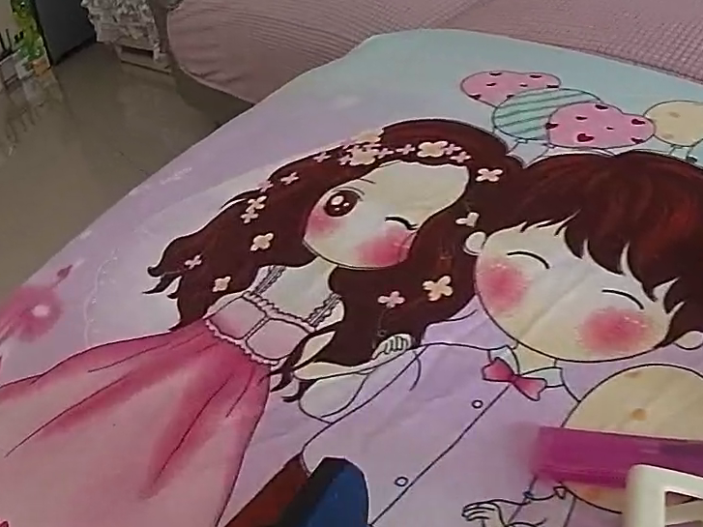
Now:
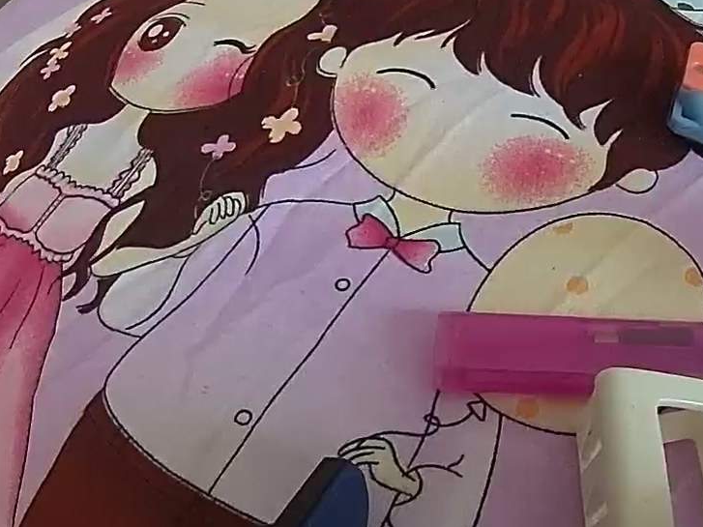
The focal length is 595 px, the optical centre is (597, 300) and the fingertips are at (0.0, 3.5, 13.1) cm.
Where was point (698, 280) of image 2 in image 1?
out of view
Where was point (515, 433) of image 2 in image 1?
[583, 509]
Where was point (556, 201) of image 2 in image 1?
[630, 354]
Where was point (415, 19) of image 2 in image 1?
[536, 210]
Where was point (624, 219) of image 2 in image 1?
[677, 368]
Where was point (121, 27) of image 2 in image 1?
[307, 192]
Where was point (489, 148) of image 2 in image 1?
[585, 315]
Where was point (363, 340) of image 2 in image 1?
[489, 441]
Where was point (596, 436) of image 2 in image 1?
[625, 509]
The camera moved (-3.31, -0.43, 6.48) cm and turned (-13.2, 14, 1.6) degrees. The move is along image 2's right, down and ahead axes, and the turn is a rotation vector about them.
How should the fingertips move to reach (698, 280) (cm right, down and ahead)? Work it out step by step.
Match in image 1: out of view, so can't triangulate
Depth by eye ≈ 16.1 cm
Right of the camera = (x − centre x) × depth / focal length = (698 − 597) × 16.1 / 595 = 2.7 cm
Down from the camera = (y − centre y) × depth / focal length = (280 − 300) × 16.1 / 595 = -0.5 cm
From the fingertips = (right, down, depth) − fingertips = (2.7, -0.5, 16.1) − (0.0, 3.5, 13.1) = (2.7, -4.0, 3.0) cm
If I closed now, would that point be between the fingertips? no
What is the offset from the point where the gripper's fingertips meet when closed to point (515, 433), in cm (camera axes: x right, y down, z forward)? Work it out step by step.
Match in image 1: (583, 509)
Lens distortion: small
With the camera's turn undone = (583, 509) rotated by (13.2, -14, -1.6) degrees = (442, 370)
Disparity in x = 442 − 515 = -73 px
Pixels from centre = 442 − 597 = -155 px
Depth = (focal length × move right − pixels from centre × move ahead) / disparity = (595 × (-3.31) − (-155) × 6.48) / (-73) = (-1969.45 − (-1004.4)) / (-73) = -965.05 / (-73) = 13.2 cm
Right of the camera = (x − centre x) × depth / focal length = (515 − 597) × 13.2 / 595 = -1.8 cm
Down from the camera = (y − centre y) × depth / focal length = (433 − 300) × 13.2 / 595 = 3.0 cm
From the fingertips = (right, down, depth) − fingertips = (-1.8, 3.0, 13.2) − (0.0, 3.5, 13.1) = (-1.8, -0.5, 0.1) cm
If I closed now, would that point be between the fingertips? yes
